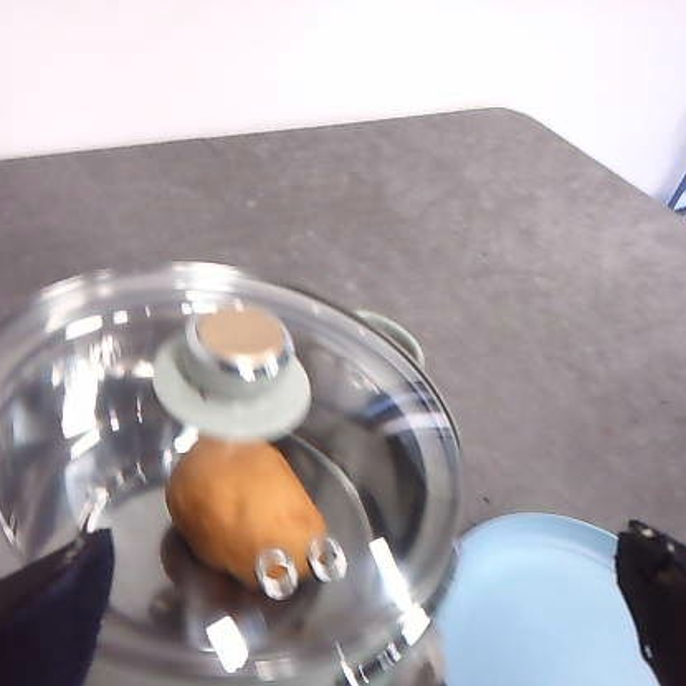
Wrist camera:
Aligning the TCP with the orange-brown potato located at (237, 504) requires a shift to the left.
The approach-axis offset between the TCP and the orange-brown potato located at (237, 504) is 0.217 meters.
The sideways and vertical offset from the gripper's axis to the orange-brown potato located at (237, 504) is 0.066 meters left and 0.110 meters down.
